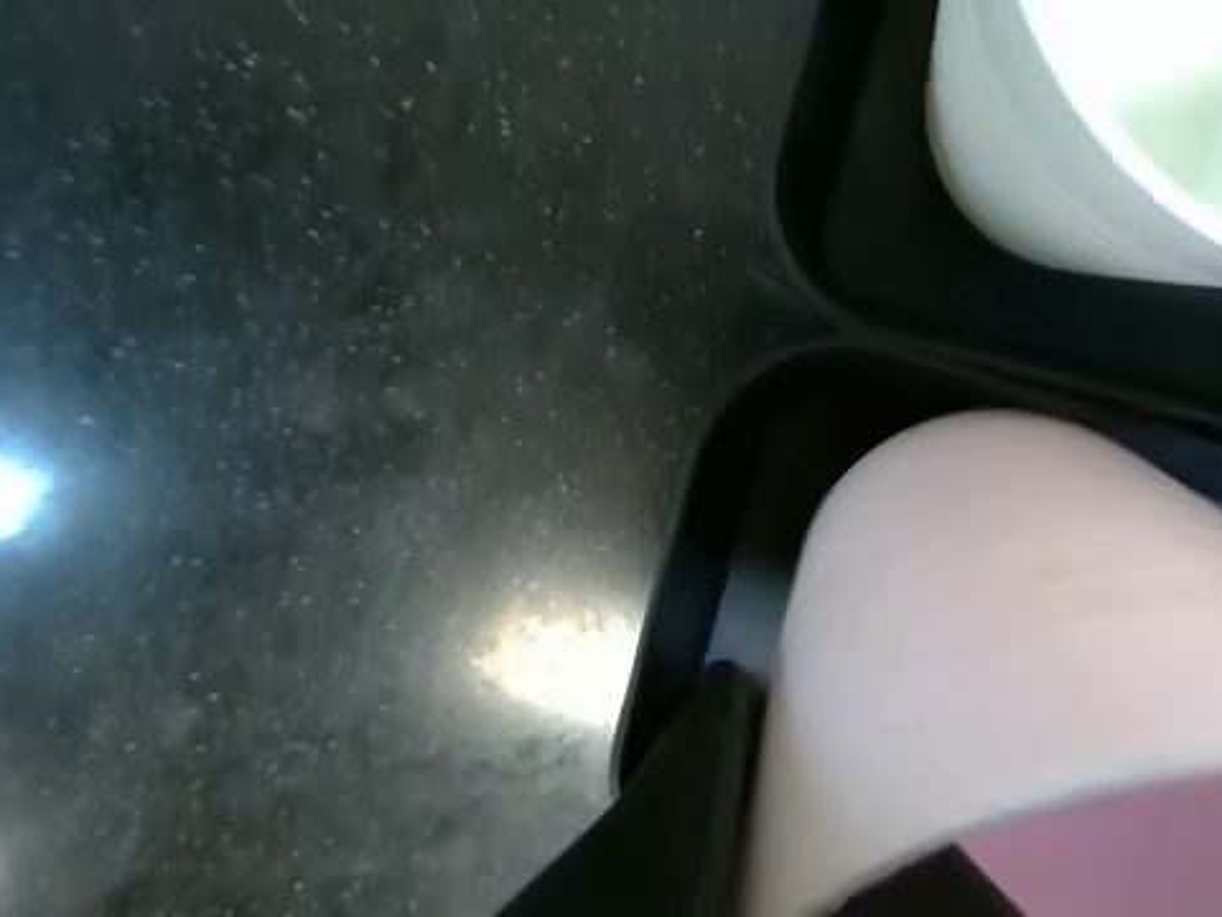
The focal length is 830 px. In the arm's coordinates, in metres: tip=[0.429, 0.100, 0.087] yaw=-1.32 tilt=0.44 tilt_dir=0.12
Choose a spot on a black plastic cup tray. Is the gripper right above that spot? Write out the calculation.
Black plastic cup tray: at (709, 574)
Where the gripper would land: (731, 639)
Error right in the image: about -0.004 m
Error up in the image: about 0.012 m
Image right, in the arm's axes = (cos(yaw), sin(yaw)) = (cos(-1.32), sin(-1.32)) = (0.248, -0.969)
Image up, in the arm's axes = (-sin(yaw), cos(yaw)) = (0.969, 0.248)
Move = error right * image right + error up * image up = -0.004 * (0.248, -0.969) + 0.012 * (0.969, 0.248) = (0.011, 0.007) m
Target = tip + move = (0.429, 0.100) + (0.011, 0.007) = (0.440, 0.107) m
Distance to move = sqrt(0.011^2 + 0.007^2) = 0.013 m
Lined up (within 0.02 m)? 0.013 < 0.02, so yes
